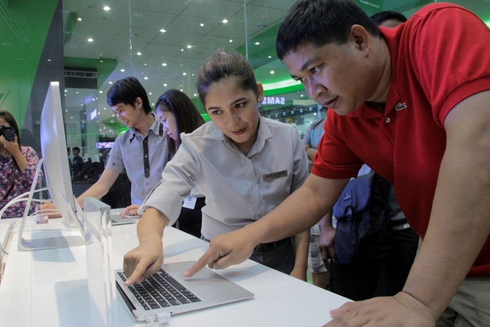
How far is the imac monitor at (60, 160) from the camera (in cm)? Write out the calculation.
Edge pixels: (57, 81), (65, 221)
True size ≈ 33.6 cm
Apparent size = √((65 − 57)² + (221 − 81)²) = 140 px
Focal length ≈ 380 px
Depth = focal length × true size / apparent size = 380 × 33.6 / 140 = 91.2 cm
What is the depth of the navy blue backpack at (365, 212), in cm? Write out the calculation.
Edge pixels: (360, 175), (363, 261)
True size ≈ 35.7 cm
Apparent size = √((363 − 360)² + (261 − 175)²) = 86 px
Depth = focal length × true size / apparent size = 380 × 35.7 / 86 = 157.7 cm
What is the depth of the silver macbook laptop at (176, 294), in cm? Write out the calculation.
Edge pixels: (128, 309), (252, 293)
True size ≈ 26.3 cm
Apparent size = √((252 − 128)² + (309 − 293)²) = 125 px
Depth = focal length × true size / apparent size = 380 × 26.3 / 125 = 80.0 cm
